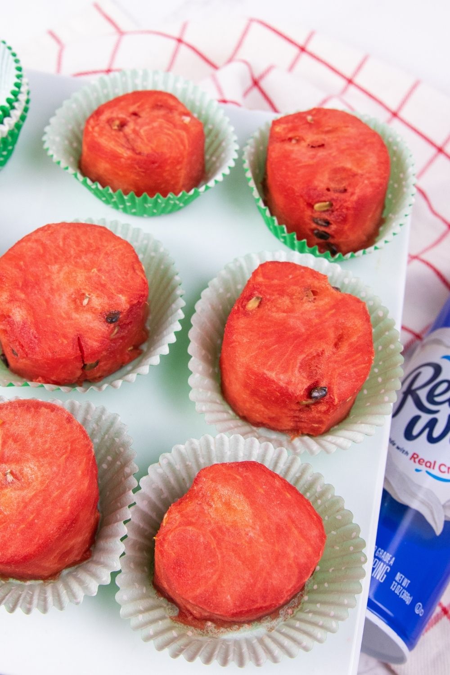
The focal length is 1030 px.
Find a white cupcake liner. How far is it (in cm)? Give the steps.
Position in the image: (259, 633)
Opposite edges: (128, 532), (359, 592)
Size in the image = √((359 − 128)² + (592 − 532)²) = 239 px
Physical size ≈ 6.8 cm
Depth = focal length × physical size ÷ size in the image = 1030 × 6.8 ÷ 239 = 29.3 cm
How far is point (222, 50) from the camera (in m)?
0.47
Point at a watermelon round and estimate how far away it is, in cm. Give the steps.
Position in the image: (294, 350)
Opposite edges: (293, 437), (295, 264)
Size in the image = √((295 − 293)² + (437 − 264)²) = 173 px
Physical size ≈ 5.2 cm
Depth = focal length × physical size ÷ size in the image = 1030 × 5.2 ÷ 173 = 31.0 cm
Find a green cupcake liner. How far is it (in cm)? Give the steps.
Position in the image: (124, 83)
Opposite edges: (47, 127), (237, 147)
Size in the image = √((237 − 47)² + (147 − 127)²) = 191 px
Physical size ≈ 7.0 cm
Depth = focal length × physical size ÷ size in the image = 1030 × 7.0 ÷ 191 = 37.7 cm
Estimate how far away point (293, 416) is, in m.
0.31
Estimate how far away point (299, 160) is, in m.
0.35
